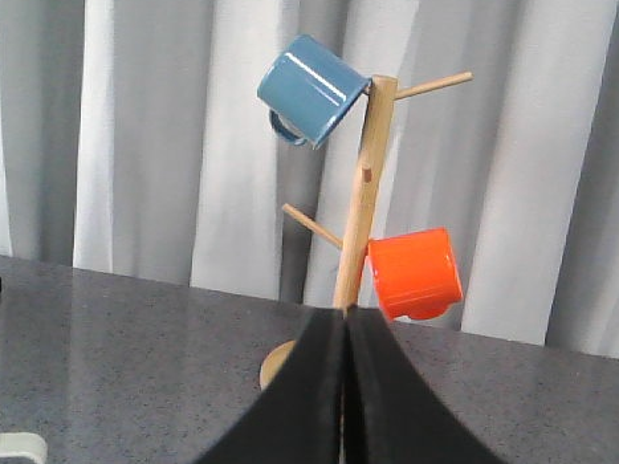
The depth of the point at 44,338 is 62.6 cm.
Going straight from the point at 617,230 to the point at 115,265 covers 55.2 cm.
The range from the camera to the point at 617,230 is 68.1 cm.
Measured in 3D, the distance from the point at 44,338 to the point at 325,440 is 59.9 cm.
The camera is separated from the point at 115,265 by 76.0 cm.
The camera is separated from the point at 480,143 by 69.5 cm.
